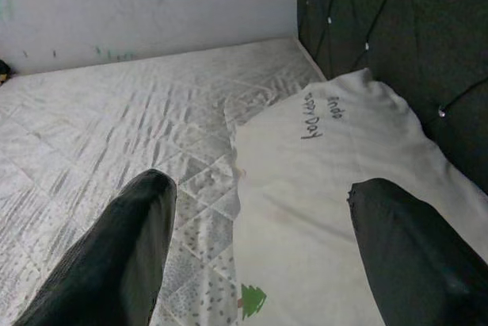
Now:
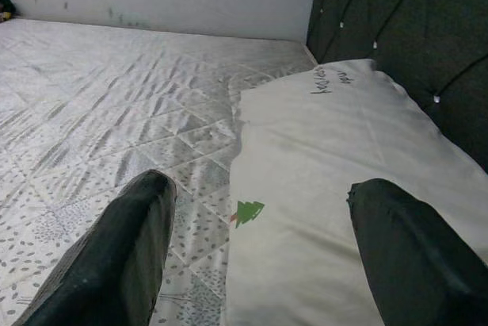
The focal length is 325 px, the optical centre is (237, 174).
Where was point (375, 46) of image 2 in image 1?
[367, 47]
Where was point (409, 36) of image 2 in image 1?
[401, 43]
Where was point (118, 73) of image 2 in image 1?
[113, 121]
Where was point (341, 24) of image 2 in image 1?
[329, 20]
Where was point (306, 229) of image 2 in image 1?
out of view
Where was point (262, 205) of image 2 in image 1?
[264, 296]
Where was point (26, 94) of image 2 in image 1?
[30, 169]
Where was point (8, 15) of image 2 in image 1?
[4, 77]
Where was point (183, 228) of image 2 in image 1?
[196, 303]
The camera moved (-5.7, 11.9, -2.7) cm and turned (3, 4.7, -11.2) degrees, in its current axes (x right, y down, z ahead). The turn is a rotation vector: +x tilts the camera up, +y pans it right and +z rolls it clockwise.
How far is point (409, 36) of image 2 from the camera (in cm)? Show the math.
Match in image 1: (401, 43)
Lens distortion: small
With the camera's turn undone = (401, 43) rotated by (-3, -4.7, 11.2) degrees = (386, 97)
Disparity in y = 97 - 36 = 61 px
Pixels from centre = 97 - 174 = -77 px
Depth = (focal length * move down - pixels from centre * move ahead) / disparity = (325 * 11.9 - (-77) * (-2.7)) / 61 = (3867.5 - 207.9) / 61 = 3659.6 / 61 = 60.0 cm
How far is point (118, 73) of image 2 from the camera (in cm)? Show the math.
Match in image 1: (113, 121)
Lens distortion: small
With the camera's turn undone = (113, 121) rotated by (-3, -4.7, 11.2) degrees = (94, 111)
Disparity in y = 111 - 73 = 38 px
Pixels from centre = 111 - 174 = -63 px
Depth = (focal length * move down - pixels from centre * move ahead) / disparity = (325 * 11.9 - (-63) * (-2.7)) / 38 = (3867.5 - 170.1) / 38 = 3697.4 / 38 = 97.3 cm
